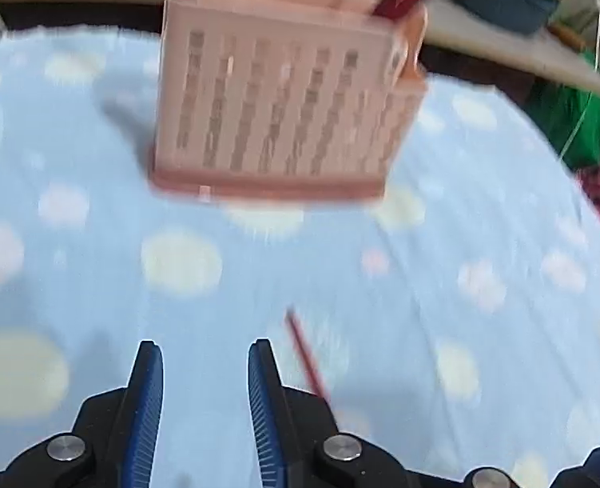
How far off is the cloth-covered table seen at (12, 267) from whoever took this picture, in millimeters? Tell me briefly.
About 257 mm.
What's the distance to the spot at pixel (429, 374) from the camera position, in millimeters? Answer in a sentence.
The depth is 292 mm.
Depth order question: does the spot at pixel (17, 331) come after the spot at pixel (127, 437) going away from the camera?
yep
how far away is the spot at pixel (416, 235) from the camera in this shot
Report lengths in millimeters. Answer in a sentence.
It's 373 mm away.
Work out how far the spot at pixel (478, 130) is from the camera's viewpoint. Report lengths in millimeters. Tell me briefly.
Close to 528 mm.
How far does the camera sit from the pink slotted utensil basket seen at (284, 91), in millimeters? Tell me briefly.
About 299 mm from the camera.
